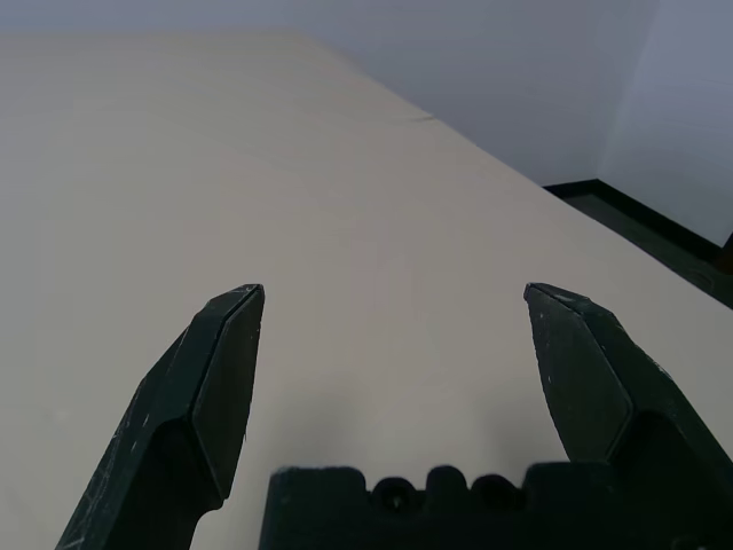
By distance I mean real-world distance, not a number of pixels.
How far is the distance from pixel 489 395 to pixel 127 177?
0.948ft

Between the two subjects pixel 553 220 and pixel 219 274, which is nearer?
pixel 219 274

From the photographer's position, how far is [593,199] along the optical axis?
6.522 ft

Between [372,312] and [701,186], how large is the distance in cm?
179.1

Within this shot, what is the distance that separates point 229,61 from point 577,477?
69.8 cm

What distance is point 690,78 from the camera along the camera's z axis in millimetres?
1447

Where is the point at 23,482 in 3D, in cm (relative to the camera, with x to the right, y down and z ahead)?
(-10.7, 6.6, 14.2)

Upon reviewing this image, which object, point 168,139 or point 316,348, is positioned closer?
point 316,348

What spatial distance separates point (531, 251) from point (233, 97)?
38.1cm

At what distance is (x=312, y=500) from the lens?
0.197 feet

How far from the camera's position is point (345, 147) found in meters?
0.382

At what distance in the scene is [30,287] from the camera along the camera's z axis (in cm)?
22.0

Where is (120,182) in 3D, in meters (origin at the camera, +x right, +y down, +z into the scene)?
(-0.167, -0.065, 0.314)

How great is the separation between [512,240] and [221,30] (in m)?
0.754

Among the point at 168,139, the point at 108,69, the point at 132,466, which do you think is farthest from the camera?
the point at 108,69

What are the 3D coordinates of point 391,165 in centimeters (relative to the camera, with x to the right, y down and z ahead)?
(2.5, -8.7, 35.5)

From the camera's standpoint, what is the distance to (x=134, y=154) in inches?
14.09

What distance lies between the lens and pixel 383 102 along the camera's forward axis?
0.500 metres

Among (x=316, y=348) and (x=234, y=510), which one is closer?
(x=234, y=510)

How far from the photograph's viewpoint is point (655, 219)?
174.2cm

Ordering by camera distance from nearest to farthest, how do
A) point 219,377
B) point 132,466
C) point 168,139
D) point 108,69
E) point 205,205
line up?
1. point 132,466
2. point 219,377
3. point 205,205
4. point 168,139
5. point 108,69

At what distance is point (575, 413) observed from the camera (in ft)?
0.312

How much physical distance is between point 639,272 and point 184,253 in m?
0.253
